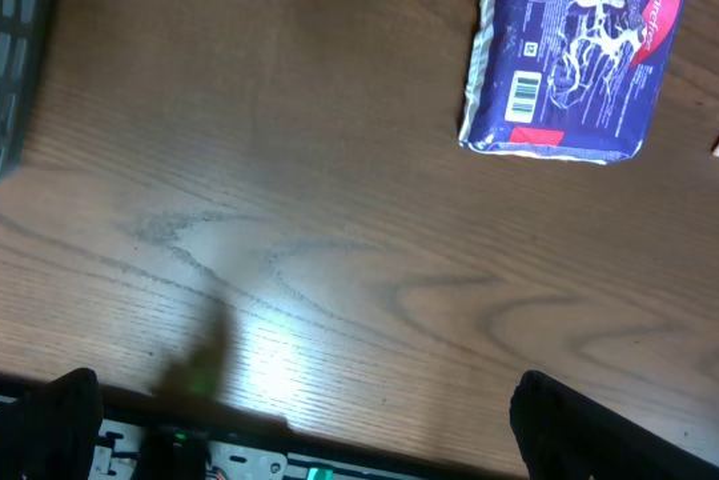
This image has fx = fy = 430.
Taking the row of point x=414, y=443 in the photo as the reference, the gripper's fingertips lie above it.
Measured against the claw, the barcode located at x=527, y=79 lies right.
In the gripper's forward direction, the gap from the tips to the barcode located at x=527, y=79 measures 24.0 centimetres.
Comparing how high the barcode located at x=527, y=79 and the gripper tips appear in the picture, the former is higher.
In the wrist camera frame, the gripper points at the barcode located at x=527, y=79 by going up.
